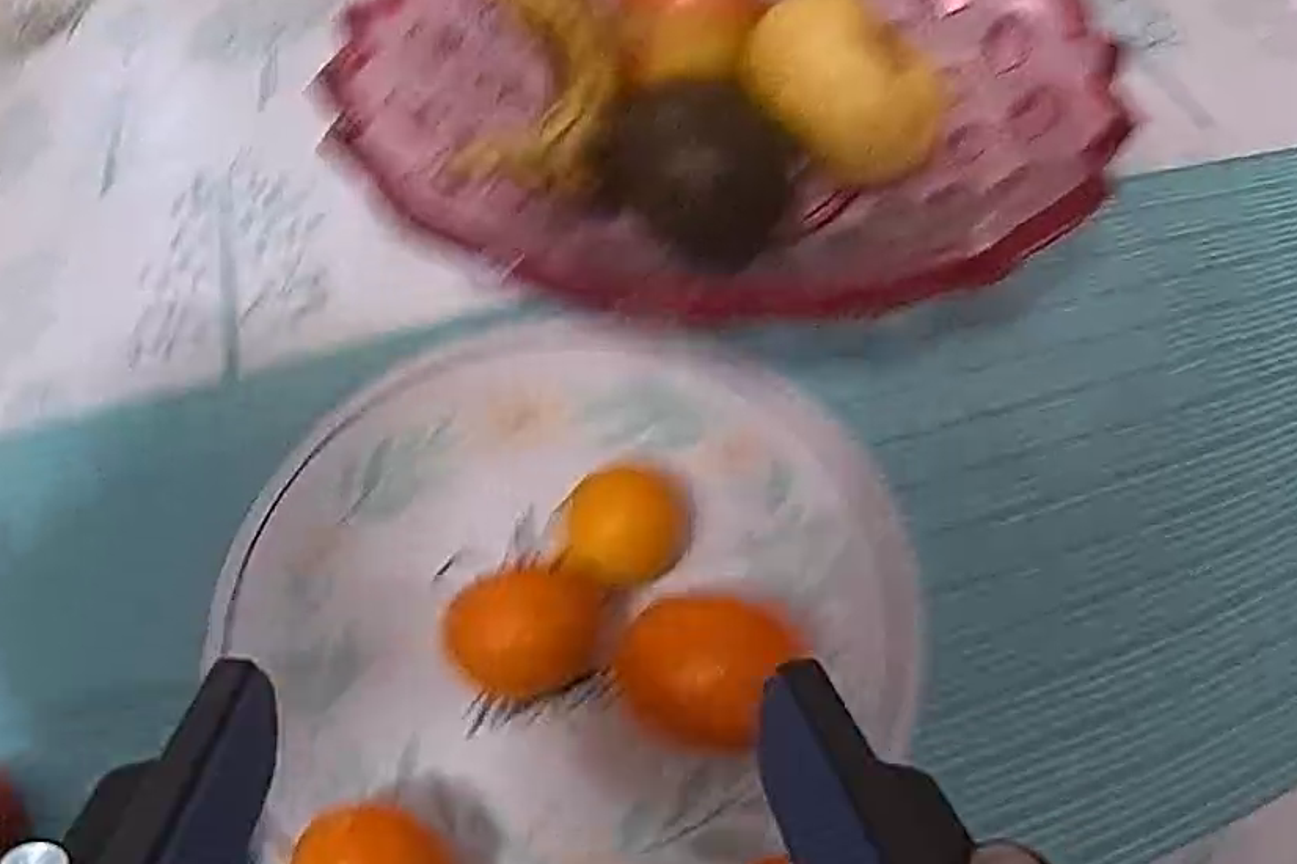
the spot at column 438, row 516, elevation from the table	0.0 centimeters.
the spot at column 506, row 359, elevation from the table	0.0 centimeters.
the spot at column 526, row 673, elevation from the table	2.6 centimeters.
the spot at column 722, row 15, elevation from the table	5.3 centimeters.
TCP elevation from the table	11.9 centimeters.
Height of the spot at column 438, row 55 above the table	4.3 centimeters.
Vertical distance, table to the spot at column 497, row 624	3.2 centimeters.
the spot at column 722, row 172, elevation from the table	4.8 centimeters.
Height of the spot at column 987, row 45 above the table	3.9 centimeters.
